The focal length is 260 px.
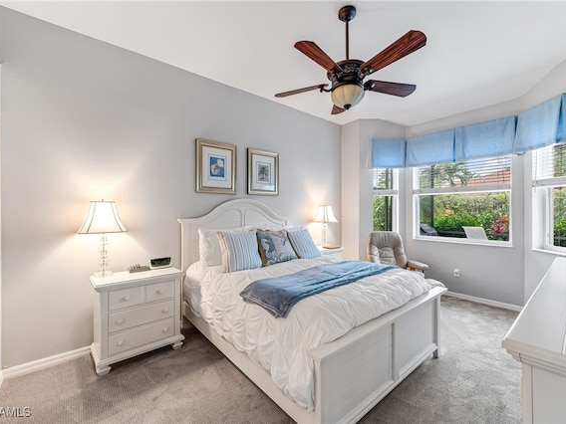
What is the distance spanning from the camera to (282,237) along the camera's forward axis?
2.97m

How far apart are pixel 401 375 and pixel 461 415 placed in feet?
1.27

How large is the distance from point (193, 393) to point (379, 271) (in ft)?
5.78

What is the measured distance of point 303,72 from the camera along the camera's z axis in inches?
114

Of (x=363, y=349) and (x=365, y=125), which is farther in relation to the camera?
(x=365, y=125)

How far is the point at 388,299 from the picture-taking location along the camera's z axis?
74.8 inches

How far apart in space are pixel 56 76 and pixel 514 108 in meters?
5.24

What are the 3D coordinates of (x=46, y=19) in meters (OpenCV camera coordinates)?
(-1.97, -1.60, 2.17)

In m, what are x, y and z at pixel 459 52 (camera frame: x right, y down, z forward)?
(1.72, -1.56, 2.57)

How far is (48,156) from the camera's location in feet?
7.22

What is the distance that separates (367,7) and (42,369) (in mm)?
3881

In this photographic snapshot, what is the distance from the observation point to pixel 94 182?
7.88 feet

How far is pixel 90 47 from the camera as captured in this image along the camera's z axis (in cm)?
238

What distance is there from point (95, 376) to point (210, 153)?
2323 millimetres

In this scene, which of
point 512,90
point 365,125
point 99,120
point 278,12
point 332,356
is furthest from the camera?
point 365,125

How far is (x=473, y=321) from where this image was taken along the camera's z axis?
10.4ft

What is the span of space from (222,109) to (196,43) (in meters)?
0.83

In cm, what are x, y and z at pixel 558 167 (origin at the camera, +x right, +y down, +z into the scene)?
(324, -52, 312)

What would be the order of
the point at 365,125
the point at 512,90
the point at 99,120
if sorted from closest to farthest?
the point at 99,120, the point at 512,90, the point at 365,125

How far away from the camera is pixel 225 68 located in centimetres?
286

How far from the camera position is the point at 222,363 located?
7.30ft

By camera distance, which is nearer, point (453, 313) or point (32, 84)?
point (32, 84)

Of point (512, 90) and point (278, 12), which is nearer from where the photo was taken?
point (278, 12)
